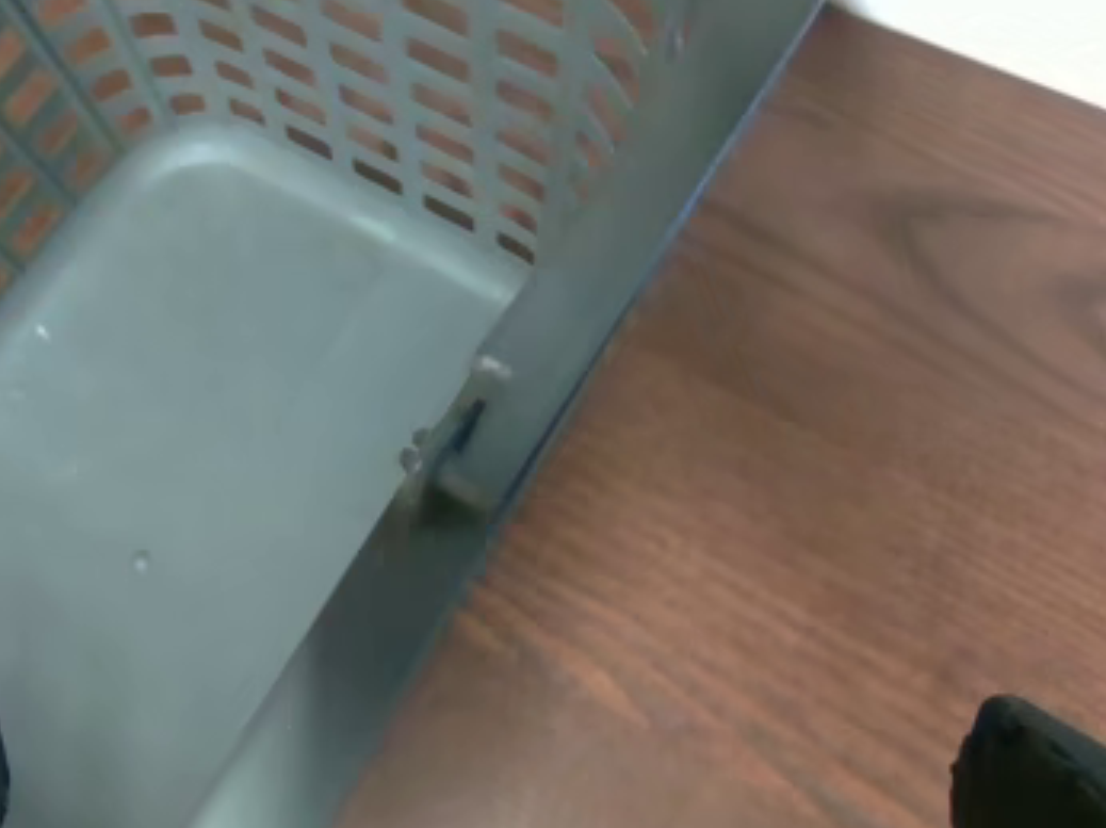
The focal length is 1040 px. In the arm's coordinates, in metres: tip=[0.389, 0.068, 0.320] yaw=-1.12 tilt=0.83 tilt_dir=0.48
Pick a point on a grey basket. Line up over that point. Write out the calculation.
Grey basket: at (190, 116)
Spot straight below the gripper: (513, 779)
Gap right in the image ≈ -0.143 m
Gap up in the image ≈ 0.273 m
Image right, in the arm's axes = (cos(yaw), sin(yaw)) = (cos(-1.12), sin(-1.12)) = (0.436, -0.900)
Image up, in the arm's axes = (-sin(yaw), cos(yaw)) = (0.900, 0.436)
Move = gap right · image right + gap up · image up = -0.143 · (0.436, -0.900) + 0.273 · (0.900, 0.436) = (0.183, 0.248) m
New position = tip + move = (0.389, 0.068) + (0.183, 0.248) = (0.572, 0.316) m
Length of the move = √(0.183² + 0.248²) = 0.308 m
Lined up already (within 0.02 m)? 0.308 ≥ 0.02, so no
